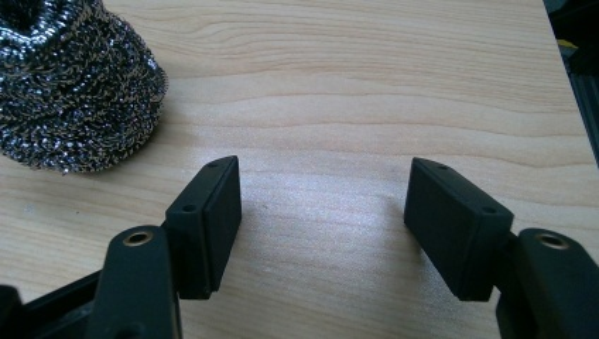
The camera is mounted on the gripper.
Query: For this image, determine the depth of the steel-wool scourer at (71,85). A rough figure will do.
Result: 83 mm
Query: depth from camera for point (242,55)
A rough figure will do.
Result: 148 mm
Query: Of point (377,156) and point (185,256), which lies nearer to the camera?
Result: point (185,256)
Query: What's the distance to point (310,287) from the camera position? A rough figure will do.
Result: 99 mm
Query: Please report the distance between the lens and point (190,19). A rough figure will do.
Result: 161 mm
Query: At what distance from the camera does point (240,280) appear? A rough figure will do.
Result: 99 mm
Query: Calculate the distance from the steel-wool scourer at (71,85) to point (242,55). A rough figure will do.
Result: 81 mm
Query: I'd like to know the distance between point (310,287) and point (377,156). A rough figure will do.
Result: 57 mm
